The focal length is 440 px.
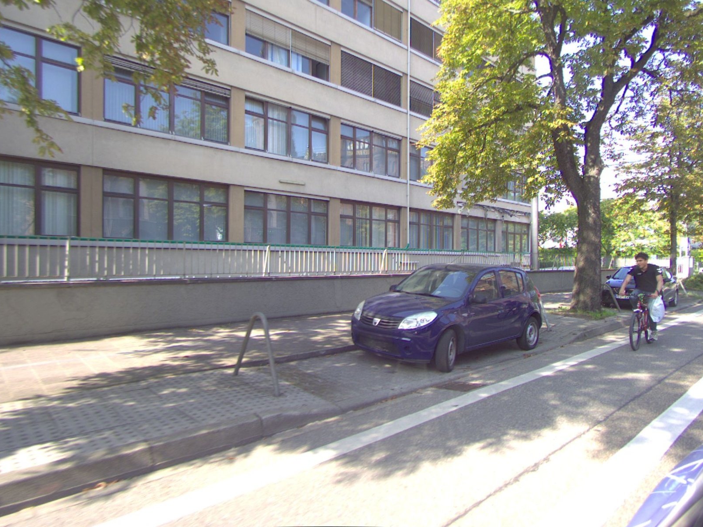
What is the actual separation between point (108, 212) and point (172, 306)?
9.98 metres

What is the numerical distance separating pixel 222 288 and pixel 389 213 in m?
18.9

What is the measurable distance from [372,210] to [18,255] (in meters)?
17.1

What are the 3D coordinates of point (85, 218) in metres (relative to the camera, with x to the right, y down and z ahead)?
(-9.47, -1.54, 15.06)

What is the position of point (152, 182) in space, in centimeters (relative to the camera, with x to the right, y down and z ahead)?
(-799, -314, 1710)

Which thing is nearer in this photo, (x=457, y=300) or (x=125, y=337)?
(x=457, y=300)

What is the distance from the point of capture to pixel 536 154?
1515 cm

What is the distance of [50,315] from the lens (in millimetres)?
6900

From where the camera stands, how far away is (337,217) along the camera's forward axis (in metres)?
23.3

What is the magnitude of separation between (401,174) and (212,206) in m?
12.6

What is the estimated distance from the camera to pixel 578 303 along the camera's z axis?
1235 cm

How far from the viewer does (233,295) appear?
917 cm

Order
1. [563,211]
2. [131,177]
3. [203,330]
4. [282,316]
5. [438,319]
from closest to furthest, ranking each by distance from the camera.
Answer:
[438,319] → [203,330] → [282,316] → [131,177] → [563,211]

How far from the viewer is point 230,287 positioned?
29.9ft

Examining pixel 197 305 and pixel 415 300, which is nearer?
pixel 415 300

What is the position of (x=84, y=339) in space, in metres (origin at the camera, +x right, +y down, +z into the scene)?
(-4.45, 1.22, 7.06)

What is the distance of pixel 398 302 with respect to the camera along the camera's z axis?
6629mm

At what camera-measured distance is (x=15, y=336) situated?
259 inches

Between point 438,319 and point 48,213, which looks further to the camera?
point 48,213

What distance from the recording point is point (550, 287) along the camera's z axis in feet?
65.5

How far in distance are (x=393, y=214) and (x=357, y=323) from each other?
24536 mm

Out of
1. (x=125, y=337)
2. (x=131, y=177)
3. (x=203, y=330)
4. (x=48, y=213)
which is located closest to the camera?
(x=125, y=337)

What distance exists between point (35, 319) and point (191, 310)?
8.47ft
